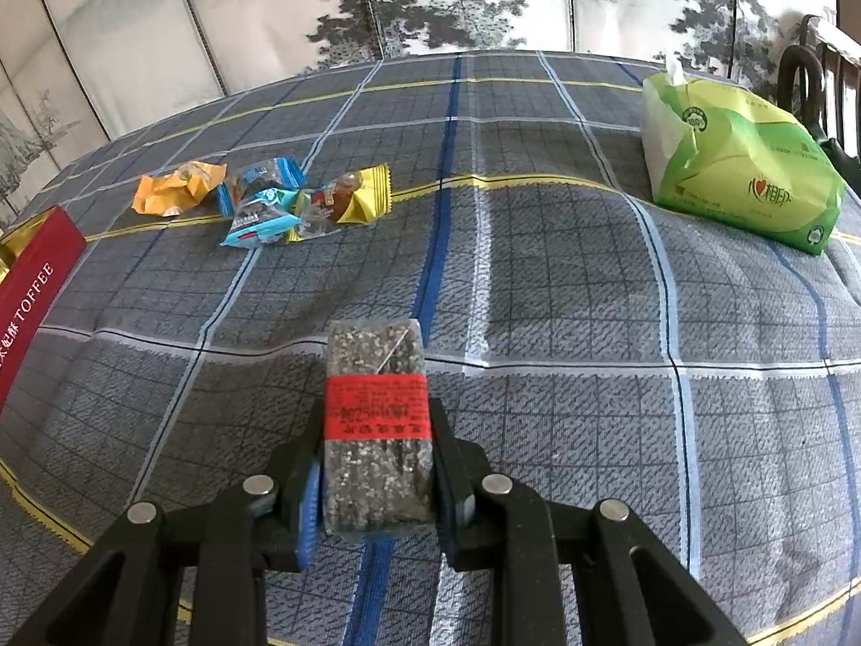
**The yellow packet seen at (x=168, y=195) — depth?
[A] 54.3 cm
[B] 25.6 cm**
[B] 25.6 cm

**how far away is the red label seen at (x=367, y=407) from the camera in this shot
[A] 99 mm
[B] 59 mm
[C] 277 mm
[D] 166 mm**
[A] 99 mm

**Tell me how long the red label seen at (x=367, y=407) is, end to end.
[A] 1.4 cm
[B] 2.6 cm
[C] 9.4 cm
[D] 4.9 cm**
[B] 2.6 cm

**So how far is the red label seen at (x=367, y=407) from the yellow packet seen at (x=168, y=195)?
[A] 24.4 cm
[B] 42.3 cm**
[A] 24.4 cm

